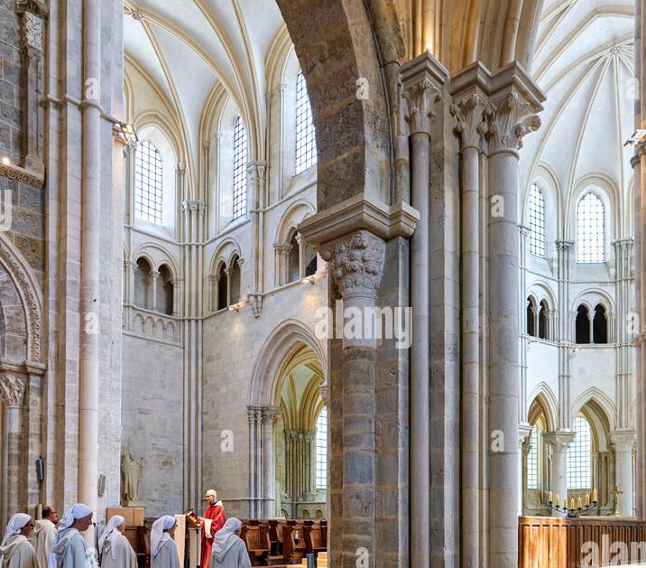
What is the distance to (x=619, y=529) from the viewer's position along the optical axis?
419 inches

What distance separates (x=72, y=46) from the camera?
43.2 feet

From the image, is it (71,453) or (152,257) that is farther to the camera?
(152,257)

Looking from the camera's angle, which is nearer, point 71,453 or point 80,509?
point 80,509

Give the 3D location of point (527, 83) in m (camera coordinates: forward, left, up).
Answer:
(7.22, -2.04, 1.97)

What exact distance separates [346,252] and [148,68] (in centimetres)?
2161

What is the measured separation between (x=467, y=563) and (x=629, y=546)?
239 inches

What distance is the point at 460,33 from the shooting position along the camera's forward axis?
738 centimetres

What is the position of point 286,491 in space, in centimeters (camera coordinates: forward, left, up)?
(2682, 142, -806)

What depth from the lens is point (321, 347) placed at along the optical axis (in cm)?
2100

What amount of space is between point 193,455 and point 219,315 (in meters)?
5.01

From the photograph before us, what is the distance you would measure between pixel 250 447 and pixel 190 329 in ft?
17.3

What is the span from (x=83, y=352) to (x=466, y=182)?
7885 mm

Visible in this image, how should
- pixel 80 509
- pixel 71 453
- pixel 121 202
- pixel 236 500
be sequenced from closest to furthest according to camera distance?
pixel 80 509
pixel 71 453
pixel 121 202
pixel 236 500

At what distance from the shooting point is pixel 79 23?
1336cm

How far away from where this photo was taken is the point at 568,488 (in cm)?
2990

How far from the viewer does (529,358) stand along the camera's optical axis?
87.1ft

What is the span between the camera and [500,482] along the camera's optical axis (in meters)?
6.38

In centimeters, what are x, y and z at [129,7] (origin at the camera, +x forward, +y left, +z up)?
(2360, 597, 847)

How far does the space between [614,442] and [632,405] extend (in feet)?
5.30

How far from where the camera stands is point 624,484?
25.9 metres

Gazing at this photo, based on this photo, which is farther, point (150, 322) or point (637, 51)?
point (150, 322)

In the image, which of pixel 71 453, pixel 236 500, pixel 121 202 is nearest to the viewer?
pixel 71 453
